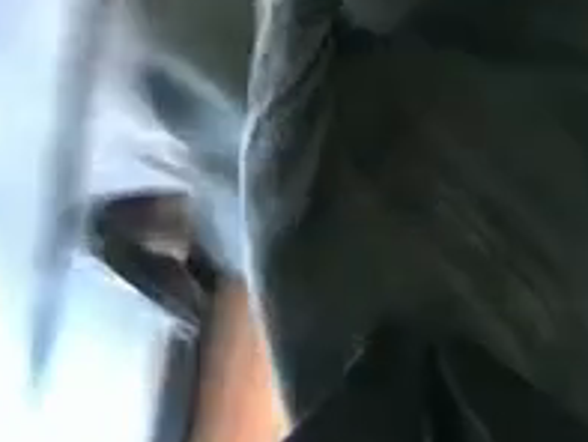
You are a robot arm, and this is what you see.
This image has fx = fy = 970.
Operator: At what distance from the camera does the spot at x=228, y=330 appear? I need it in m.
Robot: Approximately 0.442 m.
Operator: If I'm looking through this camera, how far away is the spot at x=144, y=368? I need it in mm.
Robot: Approximately 478 mm.
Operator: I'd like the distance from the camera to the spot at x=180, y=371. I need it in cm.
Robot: Approximately 46.6 cm.
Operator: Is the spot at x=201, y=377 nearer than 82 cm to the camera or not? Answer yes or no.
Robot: Yes.
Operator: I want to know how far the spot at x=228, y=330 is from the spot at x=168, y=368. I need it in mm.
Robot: Approximately 46 mm.
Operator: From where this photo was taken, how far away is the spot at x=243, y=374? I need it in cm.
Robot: Approximately 43.8 cm.
